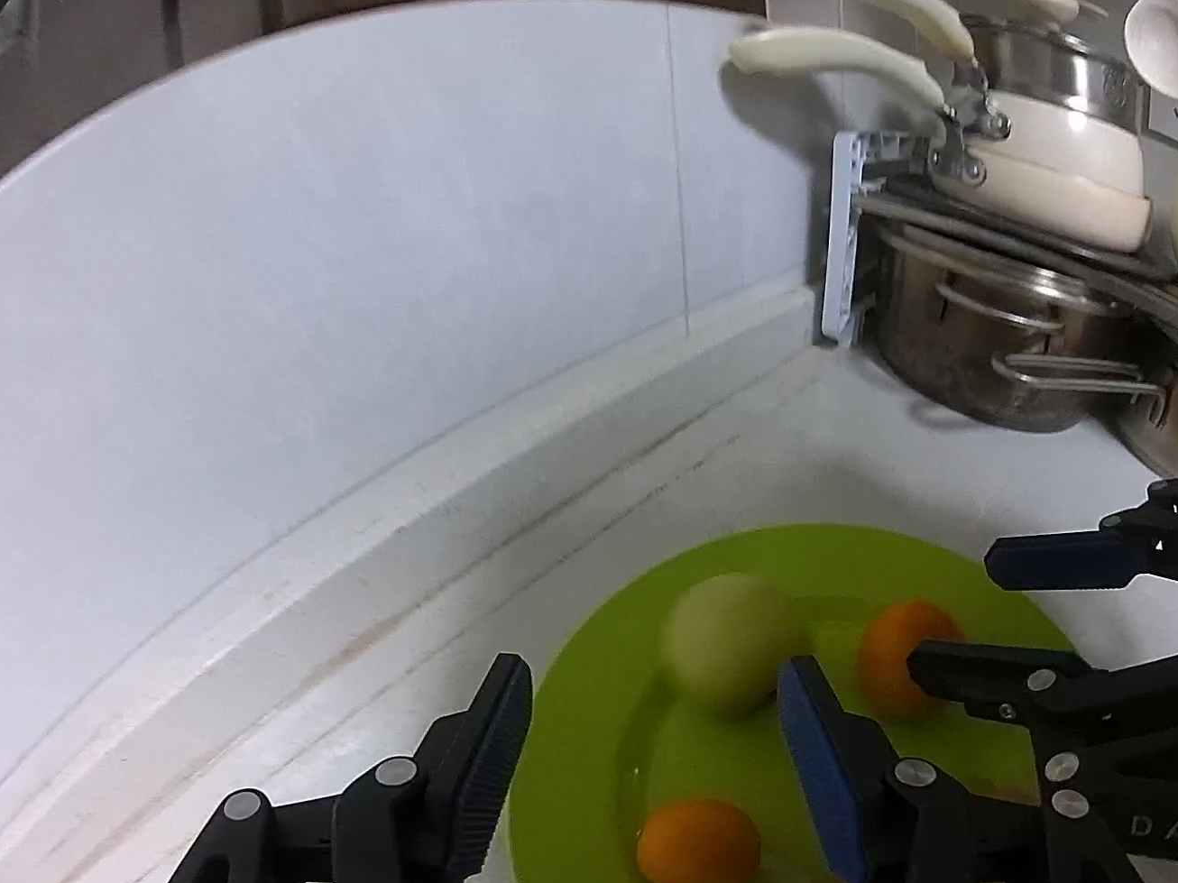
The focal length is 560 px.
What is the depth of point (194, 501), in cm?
15.5
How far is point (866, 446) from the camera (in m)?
0.31
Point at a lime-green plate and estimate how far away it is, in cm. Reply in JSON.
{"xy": [613, 749], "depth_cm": 17.8}
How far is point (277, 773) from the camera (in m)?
0.18
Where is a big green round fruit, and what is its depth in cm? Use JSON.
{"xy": [729, 635], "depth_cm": 17.8}
